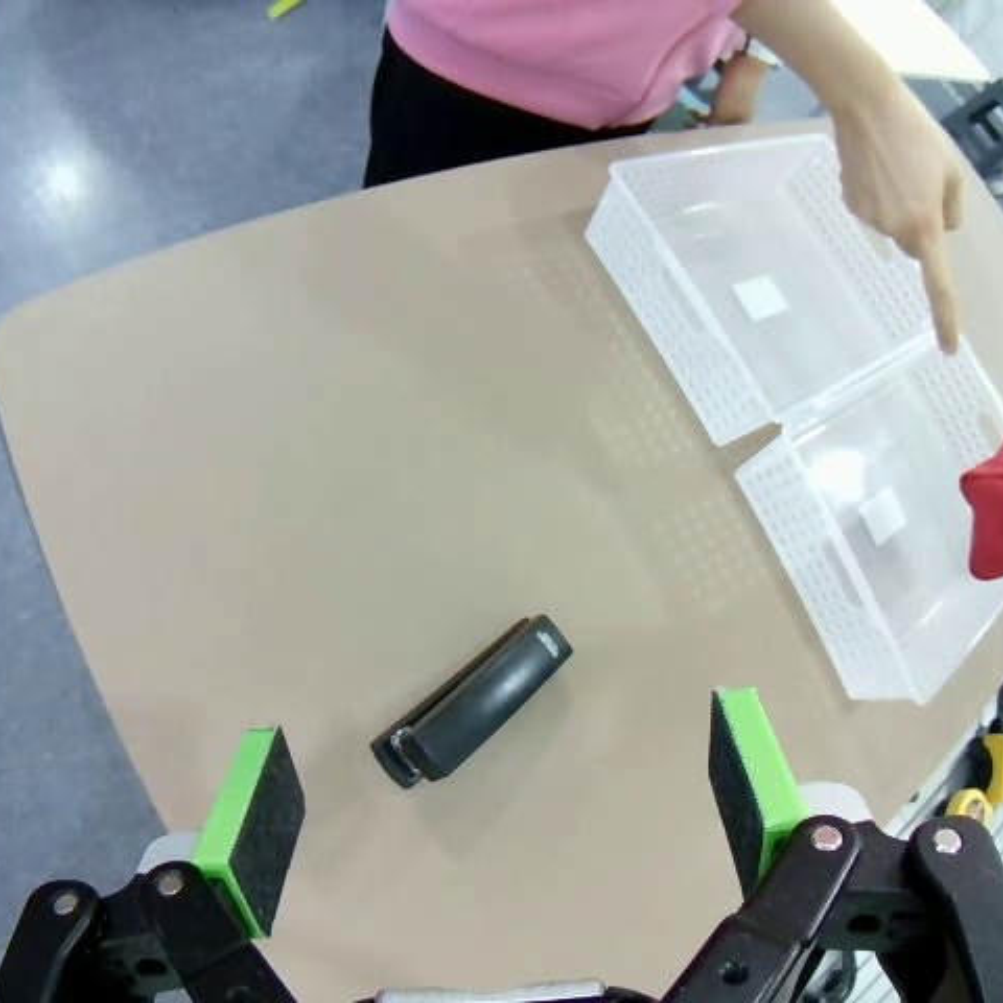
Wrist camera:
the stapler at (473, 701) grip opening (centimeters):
3.6
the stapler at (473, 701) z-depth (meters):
0.378
